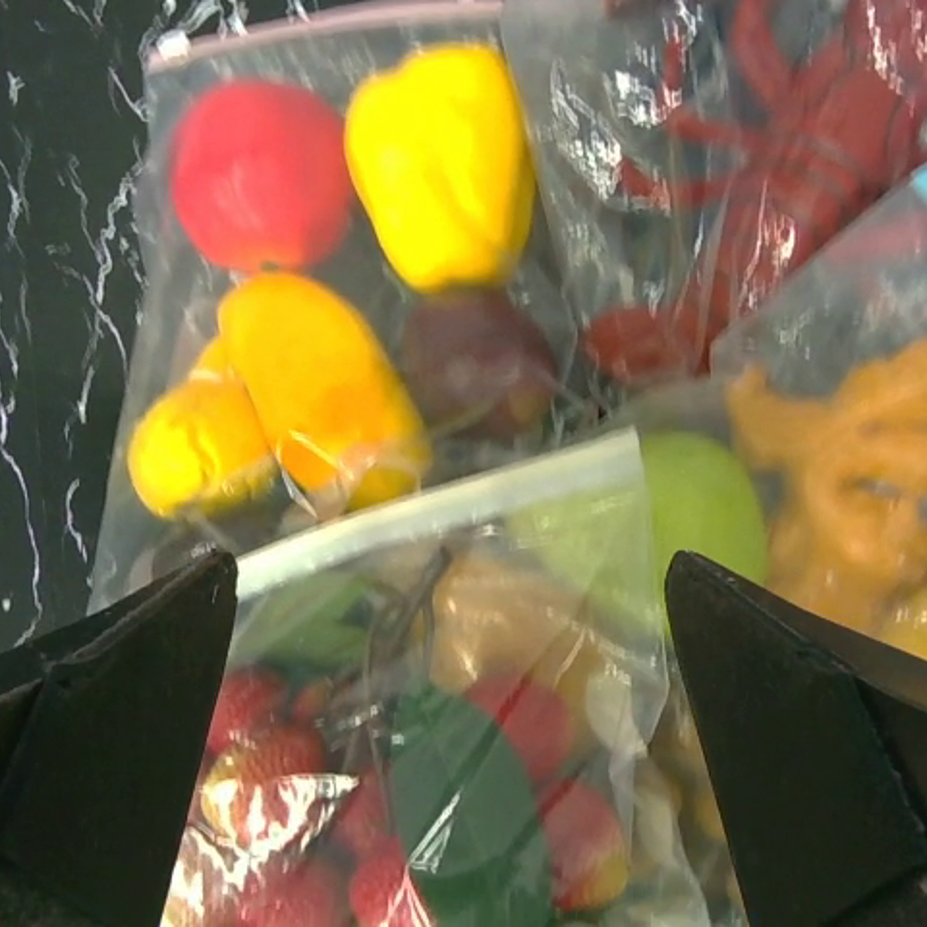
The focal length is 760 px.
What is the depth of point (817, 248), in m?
0.26
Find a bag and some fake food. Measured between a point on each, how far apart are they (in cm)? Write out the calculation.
Bag: at (435, 723), depth ≈ 22.4 cm
Fake food: at (439, 159), depth ≈ 28.2 cm
Difference across the image ≈ 19.1 cm
Depth difference = 28.2 - 22.4 = 5.8 cm
Total distance = √(difference across the image² + depth difference²) = √(19.1² + 5.8²) = 20.0 cm
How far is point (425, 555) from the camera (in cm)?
23.9
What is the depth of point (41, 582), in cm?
38.1
